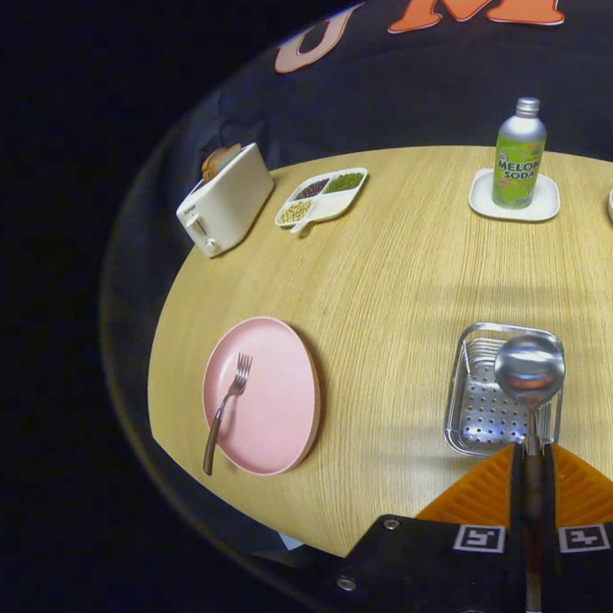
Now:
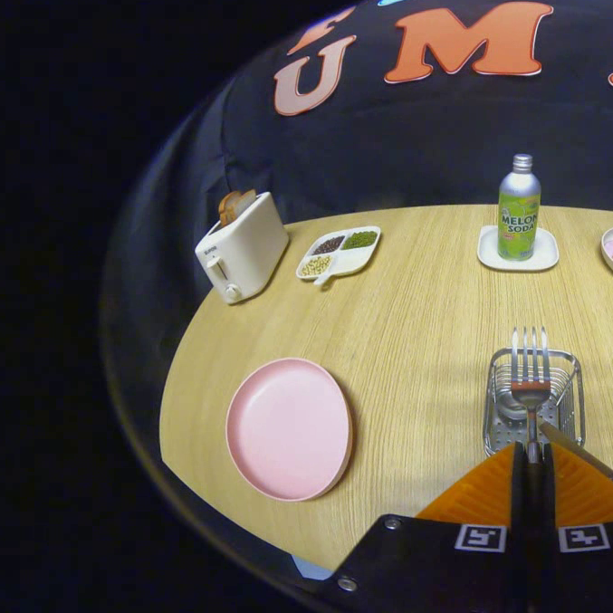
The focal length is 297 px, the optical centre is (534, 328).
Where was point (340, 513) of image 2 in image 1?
[311, 487]
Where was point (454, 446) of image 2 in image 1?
[424, 414]
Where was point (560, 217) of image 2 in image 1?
[565, 165]
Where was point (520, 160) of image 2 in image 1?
[525, 104]
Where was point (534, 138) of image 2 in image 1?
[546, 86]
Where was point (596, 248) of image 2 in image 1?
[602, 203]
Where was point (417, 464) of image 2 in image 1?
[384, 434]
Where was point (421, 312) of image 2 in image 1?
[400, 263]
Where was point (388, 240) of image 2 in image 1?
[374, 182]
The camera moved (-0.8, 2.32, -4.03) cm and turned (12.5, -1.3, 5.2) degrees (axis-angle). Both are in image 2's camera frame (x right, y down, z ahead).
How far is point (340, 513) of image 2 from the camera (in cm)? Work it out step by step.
Match in image 1: (311, 487)
Lens distortion: too large to triangulate
Depth ≈ 19.8 cm
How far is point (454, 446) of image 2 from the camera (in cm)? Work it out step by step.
Match in image 1: (424, 414)
Lens distortion: too large to triangulate
Depth ≈ 27.5 cm
